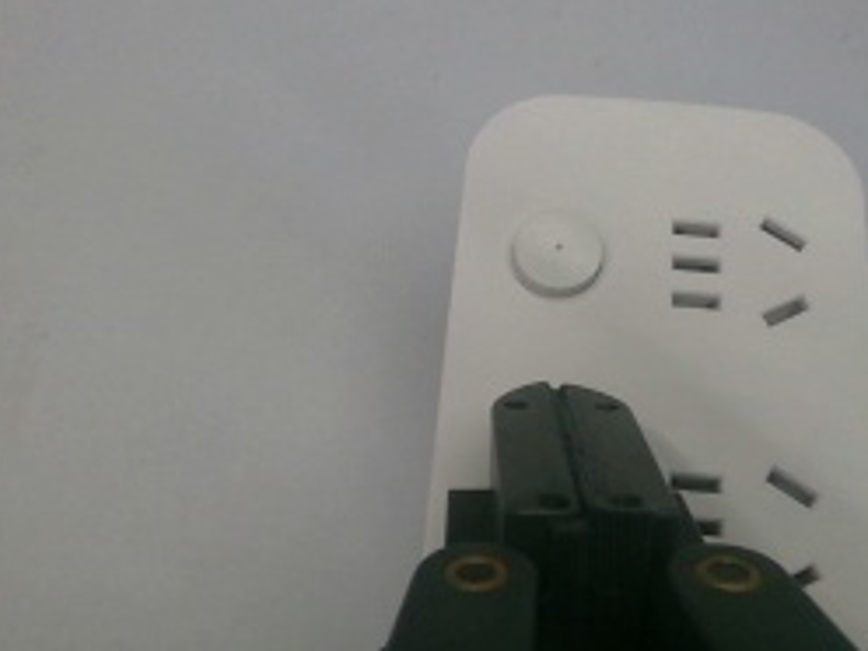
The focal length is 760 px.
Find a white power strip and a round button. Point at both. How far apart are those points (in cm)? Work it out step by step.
White power strip: at (705, 358), depth ≈ 11.4 cm
Round button: at (558, 253), depth ≈ 11.7 cm
Gap in the image plane ≈ 2.7 cm
Depth gap = 11.7 - 11.4 = 0.3 cm
Distance = sqrt(gap in the image plane^2 + depth gap^2) = sqrt(2.7^2 + 0.3^2) = 2.7 cm
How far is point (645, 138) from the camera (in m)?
0.125
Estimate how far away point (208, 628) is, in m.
0.133
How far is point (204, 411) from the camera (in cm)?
14.4
